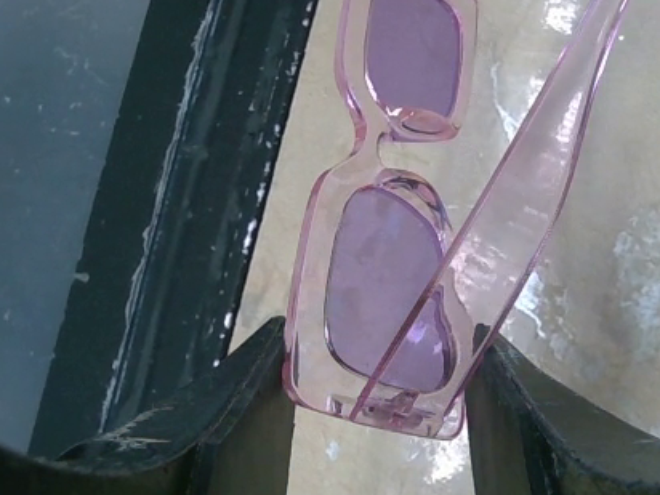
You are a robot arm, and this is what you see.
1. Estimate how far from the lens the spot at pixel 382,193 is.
roughly 15 cm
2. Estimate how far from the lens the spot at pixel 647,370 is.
roughly 24 cm
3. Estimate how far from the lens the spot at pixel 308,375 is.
roughly 13 cm
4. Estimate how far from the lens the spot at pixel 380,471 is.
roughly 28 cm
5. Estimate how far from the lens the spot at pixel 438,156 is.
roughly 29 cm
